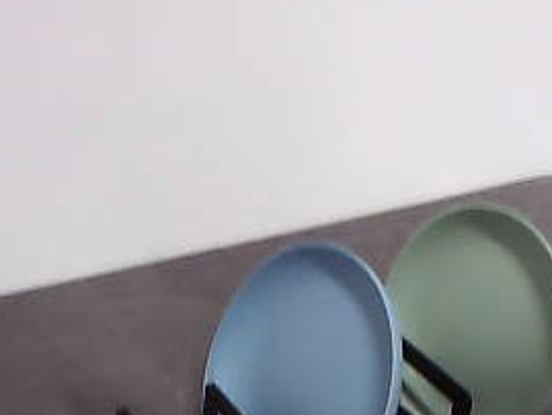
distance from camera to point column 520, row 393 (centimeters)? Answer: Its depth is about 67.5 centimeters.
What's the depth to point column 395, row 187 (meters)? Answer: It's roughly 1.138 meters from the lens.
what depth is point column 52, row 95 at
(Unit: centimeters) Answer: 88.6 centimeters from the camera.
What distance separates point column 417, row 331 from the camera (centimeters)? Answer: Point column 417, row 331 sits about 76.0 centimeters away.
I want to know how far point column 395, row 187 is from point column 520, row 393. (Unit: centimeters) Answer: Estimated: 49.2 centimeters.
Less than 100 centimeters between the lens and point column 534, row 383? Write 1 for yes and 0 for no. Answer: 1
